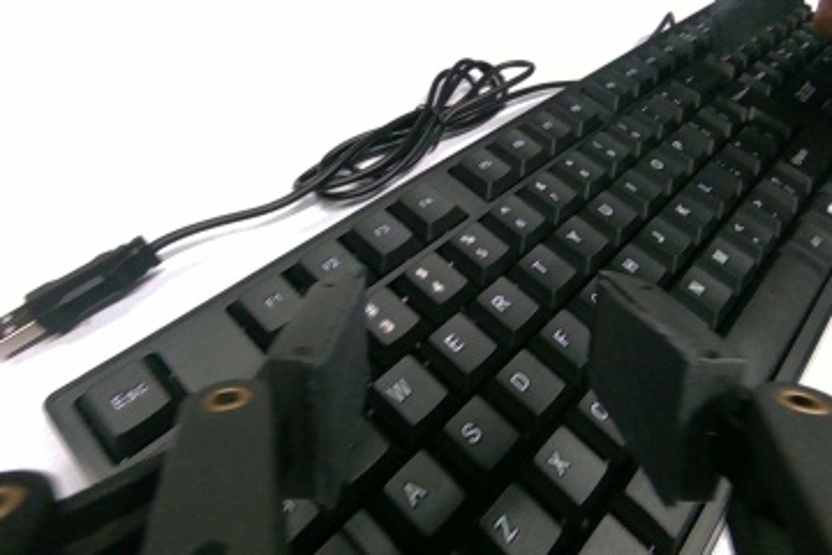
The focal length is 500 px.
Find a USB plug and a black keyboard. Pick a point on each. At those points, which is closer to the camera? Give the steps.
USB plug: pixel (70, 297), depth ≈ 13.6 cm
Black keyboard: pixel (680, 176), depth ≈ 18.9 cm
Compare the depths: 13.6 < 18.9
Answer: USB plug
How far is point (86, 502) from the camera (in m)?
0.06
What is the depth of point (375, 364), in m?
0.13
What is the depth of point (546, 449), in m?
0.12
